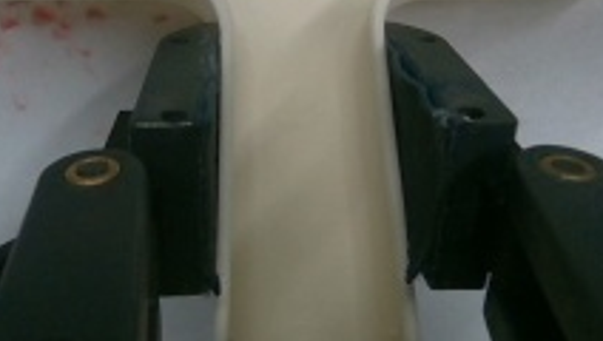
Input: Report the depth value at the point at (533, 325). I need it in inches. Just the number.
Output: 2.6
Input: Any handle in view?
Output: yes
Input: Pick the nearer of the point at (487, 248) and the point at (12, 228).
Output: point at (487, 248)
